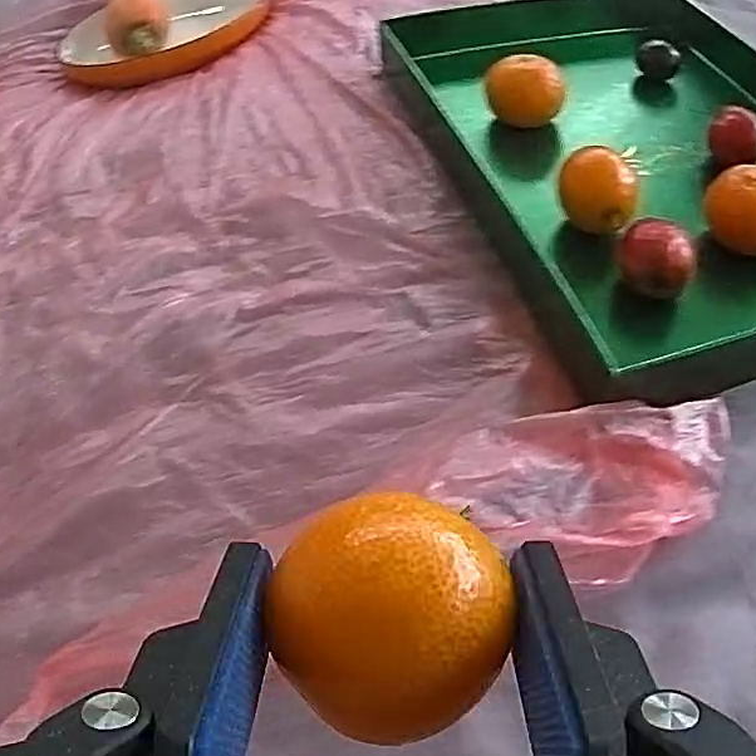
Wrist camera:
[INFO] breadth of the orange at (389, 603): 1.4 inches.
[INFO] direct distance the orange at (389, 603)–the carrot at (138, 19): 20.1 inches.
[INFO] the carrot at (138, 19) depth: 19.3 inches.
